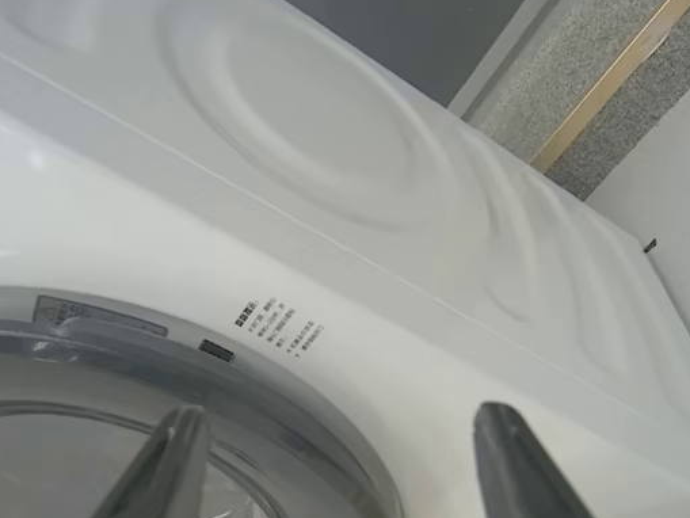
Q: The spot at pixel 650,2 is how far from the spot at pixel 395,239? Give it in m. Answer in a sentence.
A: The Euclidean distance from the spot at pixel 395,239 to the spot at pixel 650,2 measures 0.702 meters.
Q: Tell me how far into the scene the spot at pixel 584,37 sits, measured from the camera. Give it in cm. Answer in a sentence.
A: The spot at pixel 584,37 lies at roughly 106.1 centimeters from the camera.
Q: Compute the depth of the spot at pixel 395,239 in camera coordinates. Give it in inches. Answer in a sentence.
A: The spot at pixel 395,239 appears at a camera distance of 18.6 inches.
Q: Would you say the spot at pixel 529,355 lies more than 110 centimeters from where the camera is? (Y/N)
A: N
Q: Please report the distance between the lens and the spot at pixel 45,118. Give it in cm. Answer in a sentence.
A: Relative to the camera, the spot at pixel 45,118 sits at a depth of 35.5 centimeters.
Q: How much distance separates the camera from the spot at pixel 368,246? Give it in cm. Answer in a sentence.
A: Along the camera's viewing axis, the spot at pixel 368,246 is 44.5 centimeters out.
